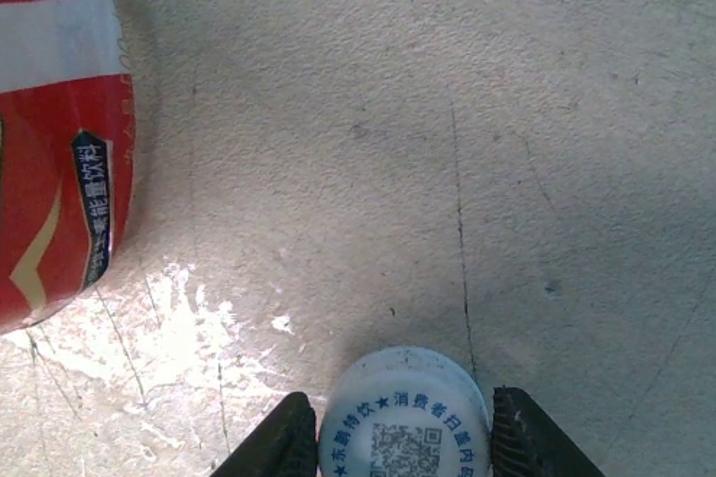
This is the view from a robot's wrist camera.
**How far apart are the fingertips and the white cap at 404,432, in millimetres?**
Distance is 4 mm.

